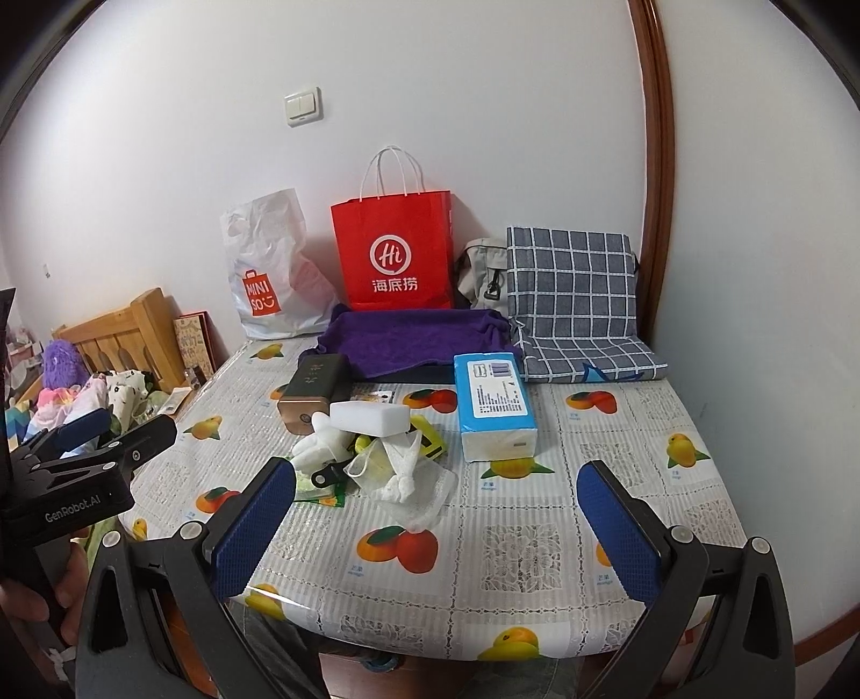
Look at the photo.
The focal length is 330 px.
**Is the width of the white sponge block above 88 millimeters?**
nope

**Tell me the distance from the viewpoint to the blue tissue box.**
approximately 374 millimeters

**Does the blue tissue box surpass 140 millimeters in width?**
nope

